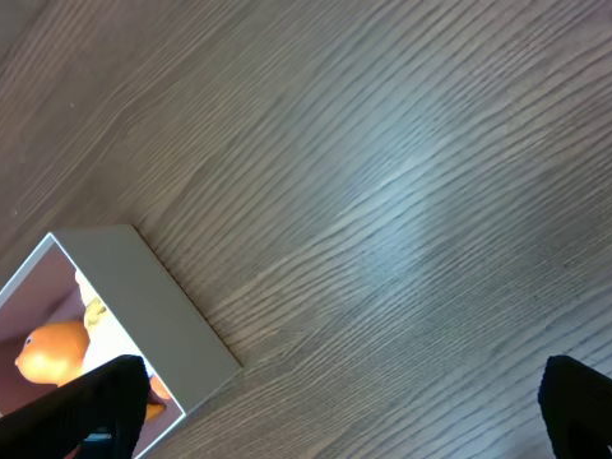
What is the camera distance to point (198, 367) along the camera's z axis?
38.0 centimetres

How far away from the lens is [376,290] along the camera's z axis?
0.359m

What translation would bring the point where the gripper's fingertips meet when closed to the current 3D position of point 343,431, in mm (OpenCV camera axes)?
(28, 154, 288)

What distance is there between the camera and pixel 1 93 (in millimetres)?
492

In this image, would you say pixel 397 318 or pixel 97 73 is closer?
pixel 397 318

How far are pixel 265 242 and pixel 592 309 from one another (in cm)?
27.7

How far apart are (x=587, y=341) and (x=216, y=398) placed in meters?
0.343

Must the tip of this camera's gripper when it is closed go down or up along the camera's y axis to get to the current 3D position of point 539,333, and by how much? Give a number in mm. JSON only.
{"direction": "down", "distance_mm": 49}

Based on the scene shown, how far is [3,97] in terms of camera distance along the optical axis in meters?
0.491

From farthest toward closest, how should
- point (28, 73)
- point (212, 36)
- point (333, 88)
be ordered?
point (28, 73) → point (212, 36) → point (333, 88)

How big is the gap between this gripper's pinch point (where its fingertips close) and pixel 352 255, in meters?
0.272

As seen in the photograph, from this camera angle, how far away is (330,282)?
373 mm

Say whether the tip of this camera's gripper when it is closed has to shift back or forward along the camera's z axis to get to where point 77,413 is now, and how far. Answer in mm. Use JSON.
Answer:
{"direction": "back", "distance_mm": 19}

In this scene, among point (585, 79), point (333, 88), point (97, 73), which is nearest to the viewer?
point (585, 79)

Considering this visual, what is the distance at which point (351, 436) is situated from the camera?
0.380m

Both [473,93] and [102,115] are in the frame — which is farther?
[102,115]

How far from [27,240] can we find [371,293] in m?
0.405

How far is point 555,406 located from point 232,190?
0.346 metres

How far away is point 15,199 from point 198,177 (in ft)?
0.805

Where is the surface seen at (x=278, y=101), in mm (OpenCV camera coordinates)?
(-24, -115, 375)

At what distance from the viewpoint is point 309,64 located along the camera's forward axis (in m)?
0.362

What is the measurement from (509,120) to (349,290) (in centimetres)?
19.2

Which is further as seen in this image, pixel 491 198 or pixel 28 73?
pixel 28 73

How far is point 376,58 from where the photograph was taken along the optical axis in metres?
0.341

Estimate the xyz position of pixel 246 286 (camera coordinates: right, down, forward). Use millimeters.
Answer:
(-56, 54, 403)

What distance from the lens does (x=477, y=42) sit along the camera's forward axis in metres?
0.313

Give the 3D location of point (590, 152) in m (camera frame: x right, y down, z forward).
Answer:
(0.213, -0.058, 0.292)
